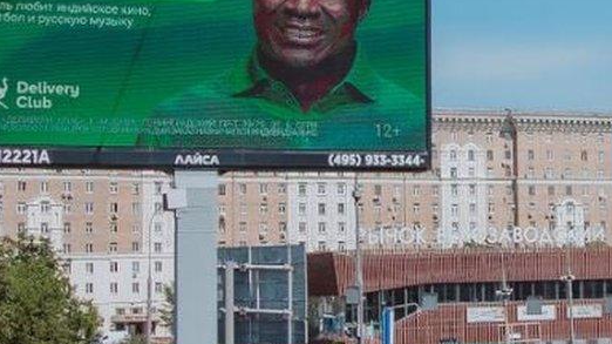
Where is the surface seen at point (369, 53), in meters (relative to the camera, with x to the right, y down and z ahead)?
(1.09, -2.03, 24.83)

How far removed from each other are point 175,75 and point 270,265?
360 centimetres

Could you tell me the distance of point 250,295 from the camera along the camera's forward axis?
25040mm

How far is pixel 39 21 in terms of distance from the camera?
23.2 m

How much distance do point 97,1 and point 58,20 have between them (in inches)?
27.5

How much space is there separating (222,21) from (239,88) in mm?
1140

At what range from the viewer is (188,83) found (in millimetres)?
23870

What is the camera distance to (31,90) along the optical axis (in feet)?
76.0

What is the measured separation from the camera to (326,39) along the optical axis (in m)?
24.7

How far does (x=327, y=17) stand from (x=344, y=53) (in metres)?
0.68

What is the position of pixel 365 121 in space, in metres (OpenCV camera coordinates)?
(1.01, -0.86, 24.66)

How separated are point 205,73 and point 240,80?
24.3 inches

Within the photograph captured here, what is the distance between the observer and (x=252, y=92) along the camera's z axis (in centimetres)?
2421

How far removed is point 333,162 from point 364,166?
21.3 inches

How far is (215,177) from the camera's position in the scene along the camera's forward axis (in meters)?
23.8

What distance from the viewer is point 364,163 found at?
24598mm

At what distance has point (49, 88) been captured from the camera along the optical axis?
76.3 feet

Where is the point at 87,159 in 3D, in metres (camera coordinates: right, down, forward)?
(-3.48, -0.21, 23.38)
